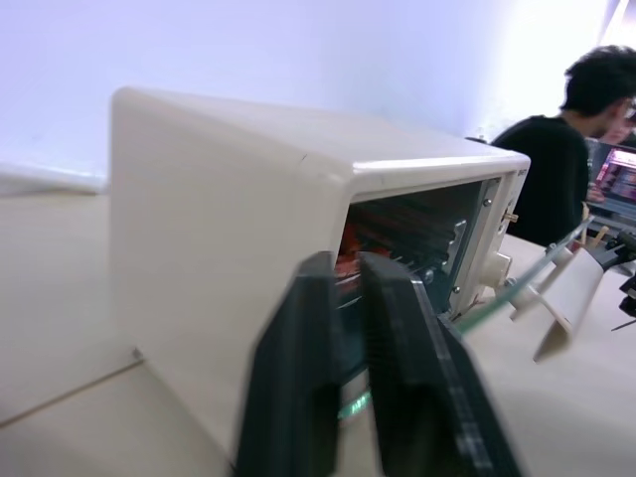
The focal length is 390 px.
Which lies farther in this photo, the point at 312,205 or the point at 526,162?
the point at 526,162

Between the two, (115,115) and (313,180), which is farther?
(115,115)

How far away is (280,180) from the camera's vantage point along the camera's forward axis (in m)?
0.152

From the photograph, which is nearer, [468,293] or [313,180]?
[313,180]

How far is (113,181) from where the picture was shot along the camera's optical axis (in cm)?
23.1

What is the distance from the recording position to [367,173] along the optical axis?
0.480 ft

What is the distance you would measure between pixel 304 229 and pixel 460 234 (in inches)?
10.03

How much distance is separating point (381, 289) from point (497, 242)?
0.373m

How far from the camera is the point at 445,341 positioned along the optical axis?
0.216 feet

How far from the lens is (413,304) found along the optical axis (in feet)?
0.233

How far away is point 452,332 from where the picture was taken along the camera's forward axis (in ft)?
0.222

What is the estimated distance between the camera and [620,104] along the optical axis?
1095 mm

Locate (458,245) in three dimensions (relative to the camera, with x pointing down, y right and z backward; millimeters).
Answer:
(6, 132, -368)

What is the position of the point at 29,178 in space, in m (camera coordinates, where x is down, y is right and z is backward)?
(-0.080, -0.372, -0.499)

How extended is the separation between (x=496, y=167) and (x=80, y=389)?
32.3 cm

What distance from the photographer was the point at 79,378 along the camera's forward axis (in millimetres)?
263
